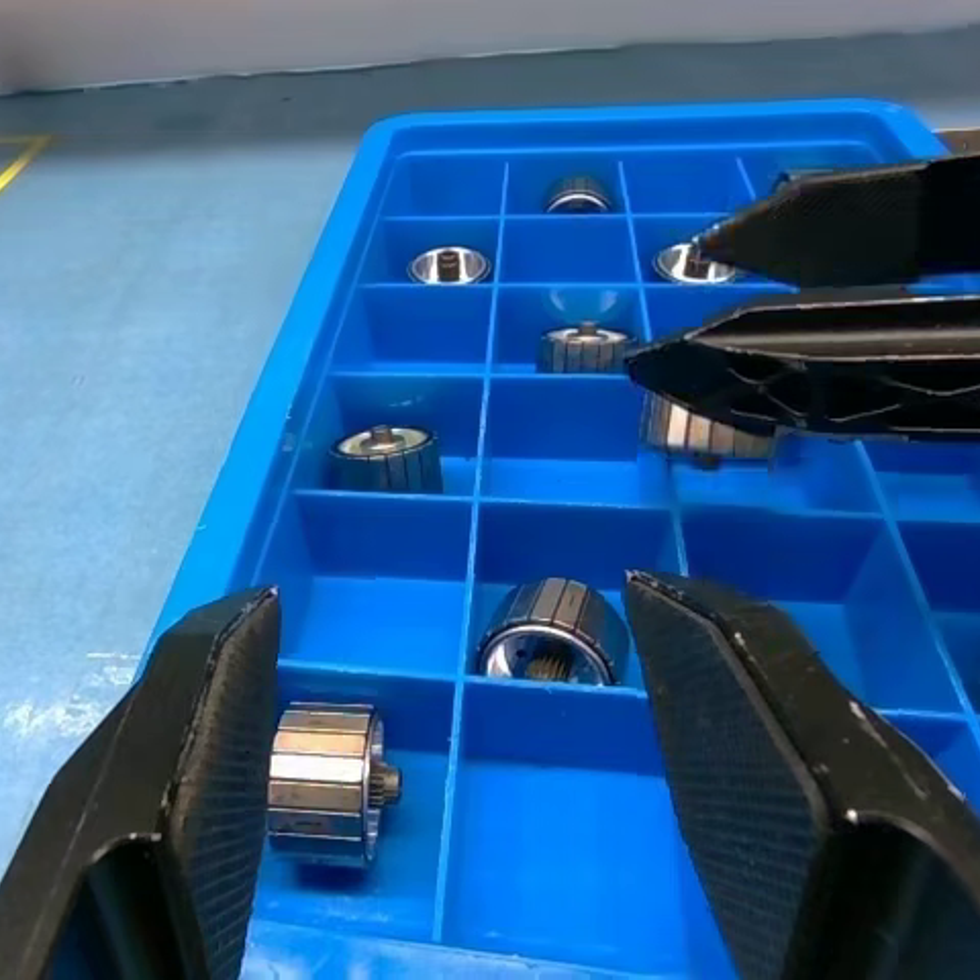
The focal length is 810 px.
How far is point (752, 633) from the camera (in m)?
0.078
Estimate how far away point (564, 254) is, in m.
0.303
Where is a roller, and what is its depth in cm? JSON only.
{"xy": [325, 780], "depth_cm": 15.5}
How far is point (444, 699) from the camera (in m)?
0.171
